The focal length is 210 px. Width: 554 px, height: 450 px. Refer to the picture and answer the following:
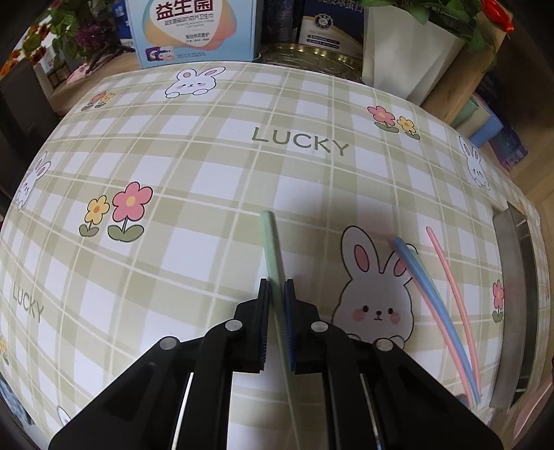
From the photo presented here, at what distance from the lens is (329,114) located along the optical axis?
0.687 ft

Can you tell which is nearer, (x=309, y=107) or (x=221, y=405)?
(x=221, y=405)

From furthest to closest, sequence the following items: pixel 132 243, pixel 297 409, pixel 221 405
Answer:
pixel 132 243
pixel 297 409
pixel 221 405

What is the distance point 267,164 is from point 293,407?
182 millimetres

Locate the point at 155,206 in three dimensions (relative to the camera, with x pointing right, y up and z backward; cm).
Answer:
(-9.3, 1.8, -14.6)

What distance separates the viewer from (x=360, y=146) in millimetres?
193

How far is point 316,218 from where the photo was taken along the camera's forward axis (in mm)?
154

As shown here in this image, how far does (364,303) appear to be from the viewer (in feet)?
0.433

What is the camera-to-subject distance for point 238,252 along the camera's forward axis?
13.9cm

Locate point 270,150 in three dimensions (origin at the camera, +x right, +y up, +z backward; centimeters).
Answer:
(-0.4, 6.9, -17.7)

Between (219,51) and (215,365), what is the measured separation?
1.504ft

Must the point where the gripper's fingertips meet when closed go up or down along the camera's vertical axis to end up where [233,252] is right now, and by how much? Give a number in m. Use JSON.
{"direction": "up", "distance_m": 0.020}

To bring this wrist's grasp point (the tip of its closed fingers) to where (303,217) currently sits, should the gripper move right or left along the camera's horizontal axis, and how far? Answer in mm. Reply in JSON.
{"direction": "right", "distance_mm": 21}

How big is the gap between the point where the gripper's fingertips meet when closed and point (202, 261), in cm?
5.0

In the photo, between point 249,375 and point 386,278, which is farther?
point 386,278

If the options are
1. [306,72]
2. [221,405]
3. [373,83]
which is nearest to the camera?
[221,405]

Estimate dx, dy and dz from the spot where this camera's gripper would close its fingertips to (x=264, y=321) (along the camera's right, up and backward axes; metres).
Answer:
(-0.005, -0.004, 0.045)

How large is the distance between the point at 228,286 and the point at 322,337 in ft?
0.243

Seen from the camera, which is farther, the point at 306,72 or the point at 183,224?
the point at 306,72

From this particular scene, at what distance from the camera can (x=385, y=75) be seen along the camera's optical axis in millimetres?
241

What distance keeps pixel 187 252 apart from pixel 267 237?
0.056 m

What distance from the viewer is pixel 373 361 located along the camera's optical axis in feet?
0.202

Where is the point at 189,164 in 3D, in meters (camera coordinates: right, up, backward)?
(-0.073, 0.055, -0.164)

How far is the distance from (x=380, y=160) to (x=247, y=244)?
15.5 centimetres

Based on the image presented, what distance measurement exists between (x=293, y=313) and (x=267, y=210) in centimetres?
8.1

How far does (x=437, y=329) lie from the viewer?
0.126m

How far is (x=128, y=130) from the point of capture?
180 mm
